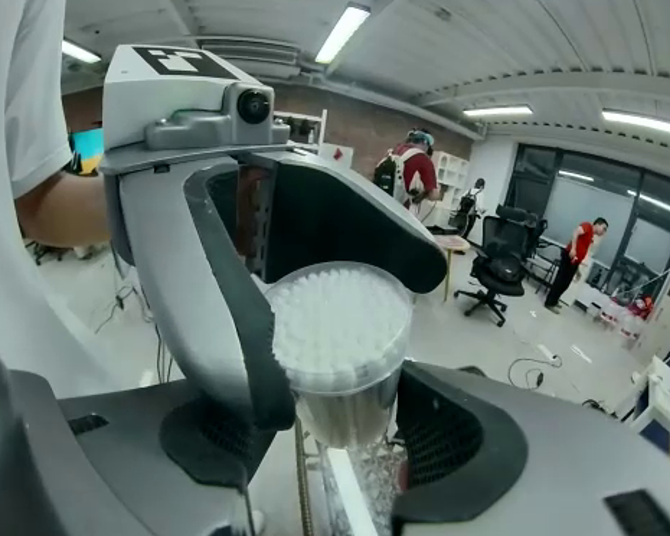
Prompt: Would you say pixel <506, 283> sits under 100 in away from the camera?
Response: Yes

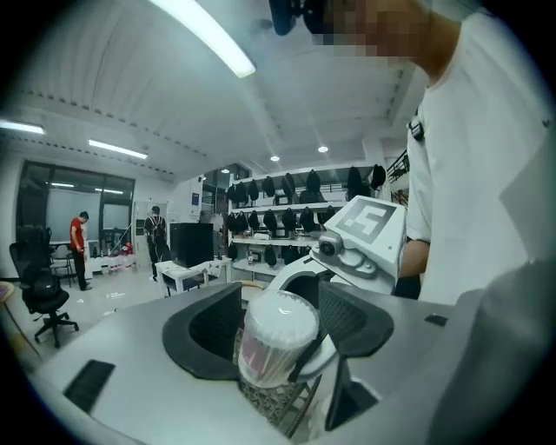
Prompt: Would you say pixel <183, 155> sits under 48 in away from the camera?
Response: No

